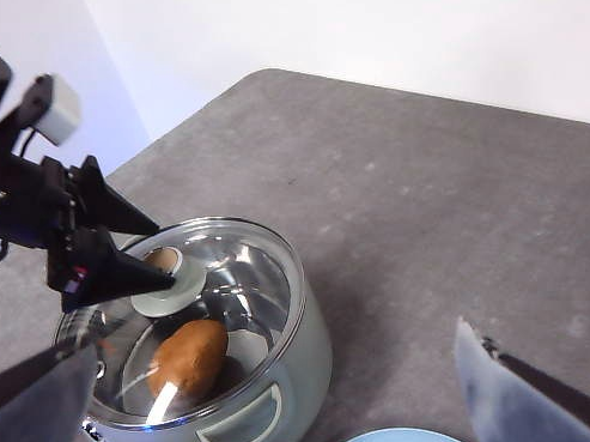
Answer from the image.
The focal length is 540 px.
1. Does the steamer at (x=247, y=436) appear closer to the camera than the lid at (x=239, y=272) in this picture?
Yes.
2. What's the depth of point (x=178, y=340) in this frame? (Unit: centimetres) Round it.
50 centimeters.
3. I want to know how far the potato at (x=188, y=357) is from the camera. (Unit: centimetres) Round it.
49 centimeters.
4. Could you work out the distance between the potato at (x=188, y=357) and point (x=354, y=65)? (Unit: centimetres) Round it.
67 centimeters.
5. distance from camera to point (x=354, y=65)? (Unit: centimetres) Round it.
98 centimeters.
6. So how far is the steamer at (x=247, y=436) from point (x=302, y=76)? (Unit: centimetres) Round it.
78 centimeters.
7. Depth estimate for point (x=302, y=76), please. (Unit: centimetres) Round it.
106 centimeters.
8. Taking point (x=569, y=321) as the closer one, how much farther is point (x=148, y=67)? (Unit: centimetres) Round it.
91 centimeters.
